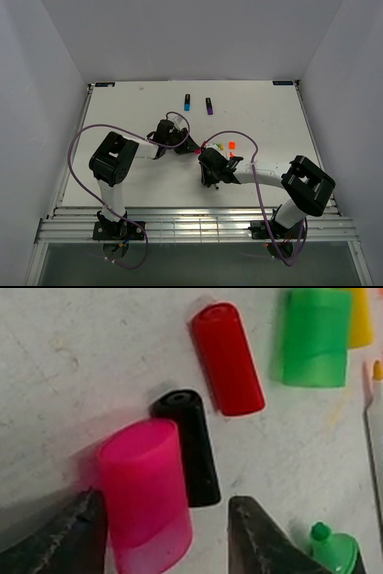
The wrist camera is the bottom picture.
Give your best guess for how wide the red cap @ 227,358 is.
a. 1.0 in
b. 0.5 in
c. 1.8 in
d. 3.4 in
b.
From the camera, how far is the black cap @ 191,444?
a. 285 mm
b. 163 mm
b.
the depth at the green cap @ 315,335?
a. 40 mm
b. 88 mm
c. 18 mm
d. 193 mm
d.
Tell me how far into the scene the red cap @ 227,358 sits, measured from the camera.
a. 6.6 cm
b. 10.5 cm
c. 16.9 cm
c.
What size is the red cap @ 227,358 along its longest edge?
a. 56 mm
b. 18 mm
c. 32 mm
c.
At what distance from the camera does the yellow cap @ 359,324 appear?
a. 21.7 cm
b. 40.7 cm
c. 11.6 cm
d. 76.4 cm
a.
